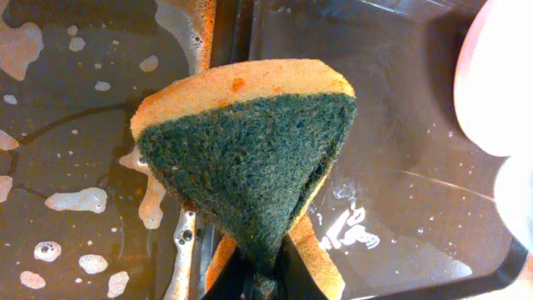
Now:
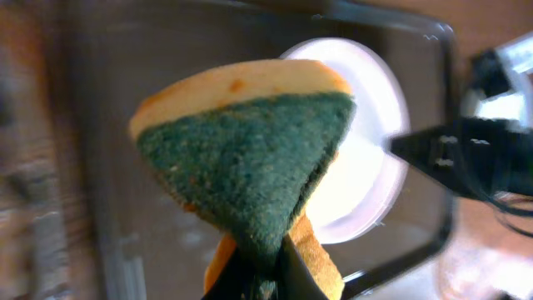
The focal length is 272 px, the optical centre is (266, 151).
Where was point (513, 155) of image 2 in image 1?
out of view
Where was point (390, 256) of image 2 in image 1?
[453, 276]
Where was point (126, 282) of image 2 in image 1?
hidden
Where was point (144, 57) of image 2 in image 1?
[292, 41]
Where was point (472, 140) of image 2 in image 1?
out of view
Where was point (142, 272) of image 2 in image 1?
hidden
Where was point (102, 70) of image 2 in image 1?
[257, 46]
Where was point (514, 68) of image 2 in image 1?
out of view
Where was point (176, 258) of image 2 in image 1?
hidden
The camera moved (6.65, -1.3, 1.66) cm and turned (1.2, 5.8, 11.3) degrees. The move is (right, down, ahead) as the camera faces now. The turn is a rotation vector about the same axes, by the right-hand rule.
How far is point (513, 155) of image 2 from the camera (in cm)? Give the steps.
Same point in image 1: out of view, so can't triangulate
Estimated depth ≈ 20.2 cm
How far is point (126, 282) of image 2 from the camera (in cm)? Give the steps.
Same point in image 1: hidden, so can't triangulate
Estimated depth ≈ 18.6 cm
